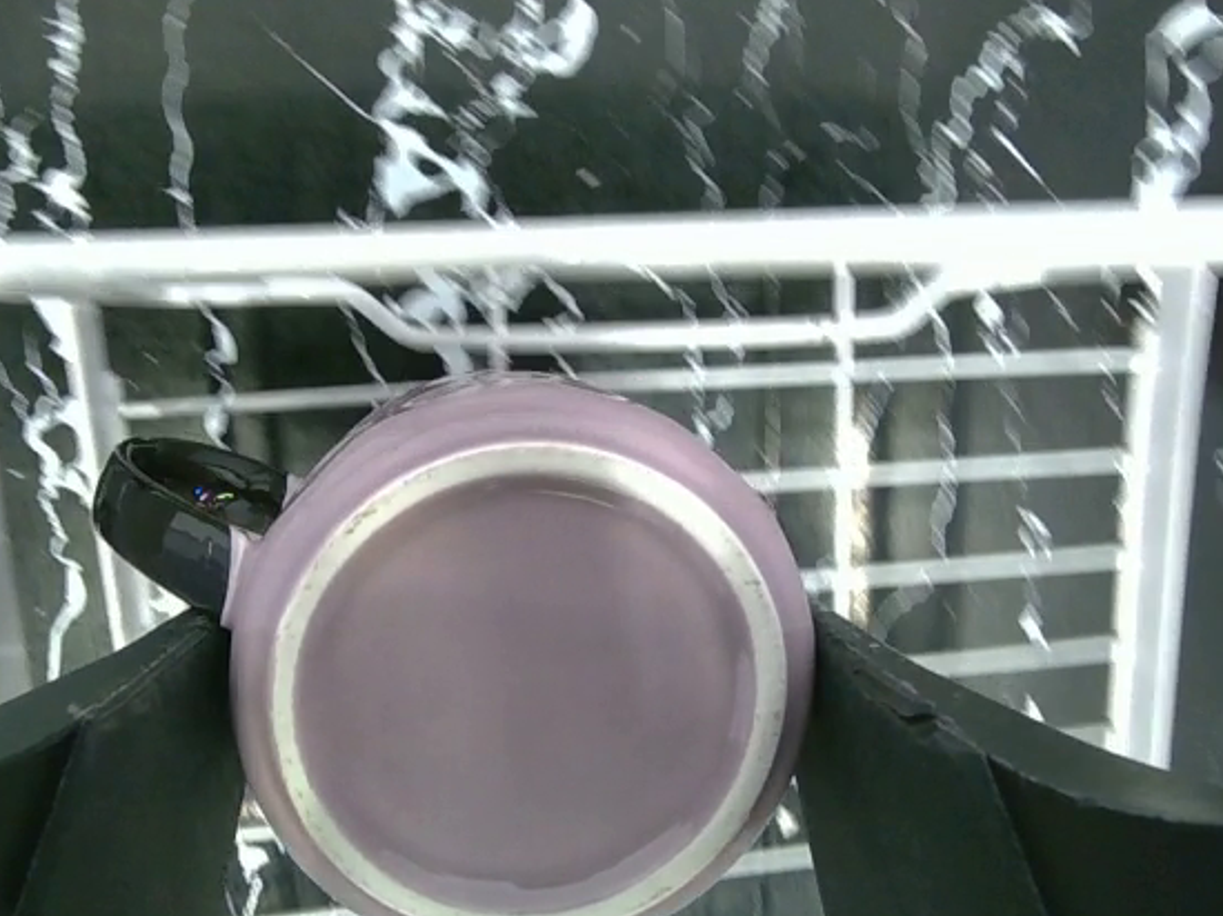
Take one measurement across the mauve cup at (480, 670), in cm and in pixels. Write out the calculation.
Physical size ≈ 7.7 cm
Edges: (236, 717), (808, 608)
Apparent size = √((808 - 236)² + (717 - 608)²) = 582 px
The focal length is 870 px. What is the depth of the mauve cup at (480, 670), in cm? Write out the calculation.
Distance = focal length × physical size / apparent size = 870 × 7.7 / 582 = 11.5 cm
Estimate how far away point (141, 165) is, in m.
0.221
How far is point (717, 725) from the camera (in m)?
0.118
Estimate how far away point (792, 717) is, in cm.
12.0
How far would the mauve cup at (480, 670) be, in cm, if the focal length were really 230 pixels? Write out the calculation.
Distance = focal length × physical size / apparent size = 230 × 7.7 / 582 = 3.0 cm
